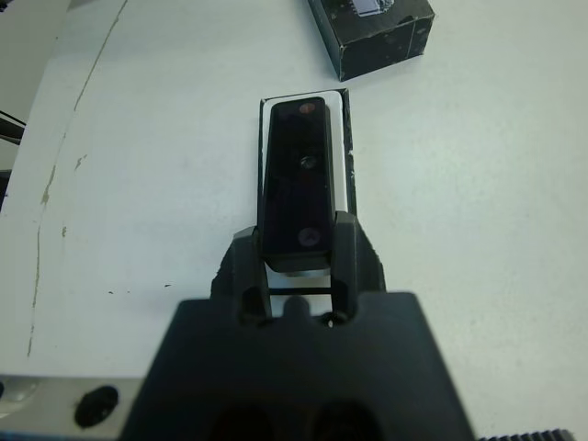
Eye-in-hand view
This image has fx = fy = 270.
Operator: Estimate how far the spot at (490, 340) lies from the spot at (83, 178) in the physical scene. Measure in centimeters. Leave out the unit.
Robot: 25.8
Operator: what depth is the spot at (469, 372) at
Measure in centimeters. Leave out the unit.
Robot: 12.6
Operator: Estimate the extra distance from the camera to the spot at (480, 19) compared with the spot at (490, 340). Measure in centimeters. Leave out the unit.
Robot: 3.9
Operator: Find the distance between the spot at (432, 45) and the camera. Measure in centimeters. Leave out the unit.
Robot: 16.7
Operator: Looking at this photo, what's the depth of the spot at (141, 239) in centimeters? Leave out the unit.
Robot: 16.6
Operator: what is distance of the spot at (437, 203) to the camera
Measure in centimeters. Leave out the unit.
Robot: 14.5
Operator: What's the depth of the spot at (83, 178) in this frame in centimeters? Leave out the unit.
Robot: 18.2
